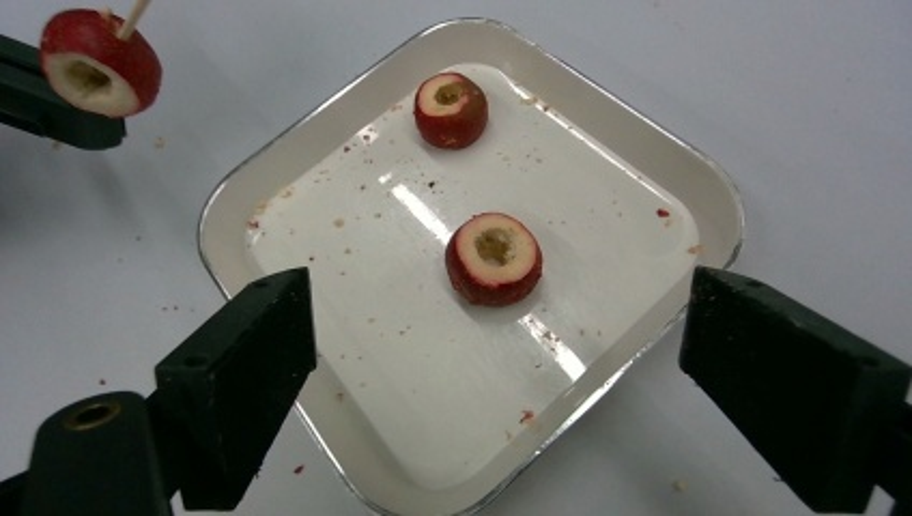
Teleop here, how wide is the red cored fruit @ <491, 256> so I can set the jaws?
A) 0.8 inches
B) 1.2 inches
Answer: B
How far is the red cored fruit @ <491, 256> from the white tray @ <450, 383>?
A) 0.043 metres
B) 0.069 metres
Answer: A
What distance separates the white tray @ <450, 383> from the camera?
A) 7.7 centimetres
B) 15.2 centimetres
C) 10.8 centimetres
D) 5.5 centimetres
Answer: B
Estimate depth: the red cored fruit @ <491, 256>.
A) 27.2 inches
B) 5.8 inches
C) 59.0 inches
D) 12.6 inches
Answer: B
